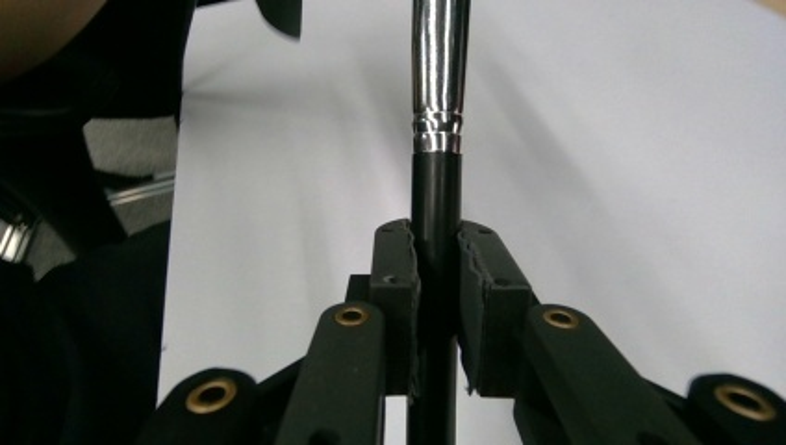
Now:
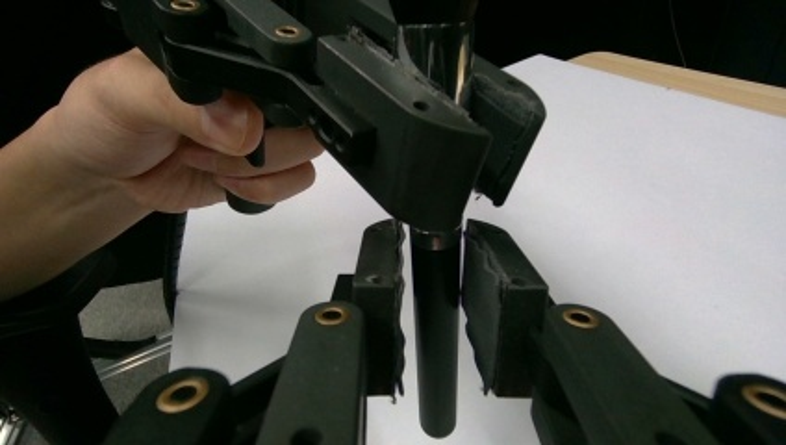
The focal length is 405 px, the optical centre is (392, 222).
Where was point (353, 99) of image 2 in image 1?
moved
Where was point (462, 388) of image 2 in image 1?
hidden
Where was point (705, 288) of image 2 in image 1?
[673, 182]
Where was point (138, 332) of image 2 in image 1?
[135, 169]
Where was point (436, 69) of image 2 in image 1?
moved
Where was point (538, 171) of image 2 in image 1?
[553, 51]
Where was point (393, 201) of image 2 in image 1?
moved
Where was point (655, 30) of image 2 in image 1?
out of view
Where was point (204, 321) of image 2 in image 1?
[206, 149]
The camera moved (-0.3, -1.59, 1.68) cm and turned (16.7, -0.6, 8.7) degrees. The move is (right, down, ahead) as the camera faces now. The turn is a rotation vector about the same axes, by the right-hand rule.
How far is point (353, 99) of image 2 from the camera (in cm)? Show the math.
In image 1: it moved, so can't triangulate
Depth: about 7.4 cm
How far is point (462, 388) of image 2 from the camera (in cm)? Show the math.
In image 1: hidden, so can't triangulate
Depth: about 20.6 cm
